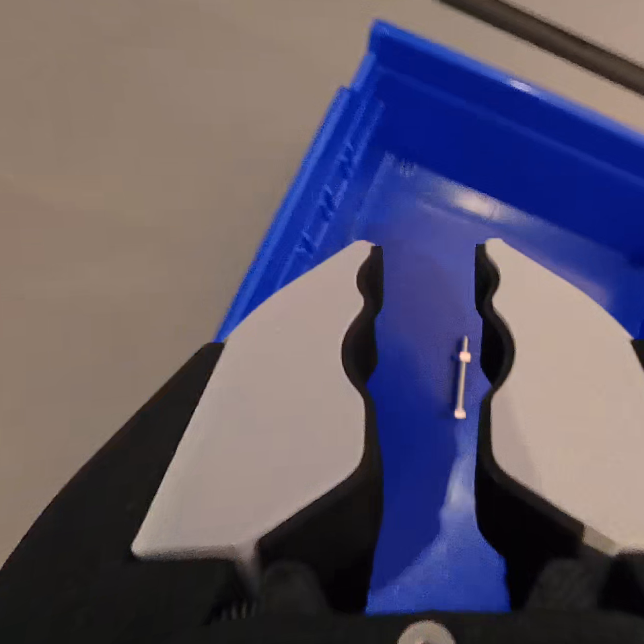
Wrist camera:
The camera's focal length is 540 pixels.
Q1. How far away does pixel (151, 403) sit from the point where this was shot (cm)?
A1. It's 9.2 cm away.

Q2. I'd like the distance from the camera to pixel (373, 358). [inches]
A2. That's 4.4 in.

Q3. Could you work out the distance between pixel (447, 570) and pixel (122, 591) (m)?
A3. I get 0.265 m.

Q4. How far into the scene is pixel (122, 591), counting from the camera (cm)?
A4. It's 6.7 cm away.

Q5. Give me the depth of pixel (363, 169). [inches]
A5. 11.3 in or so.

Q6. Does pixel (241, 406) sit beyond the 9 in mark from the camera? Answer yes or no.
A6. no

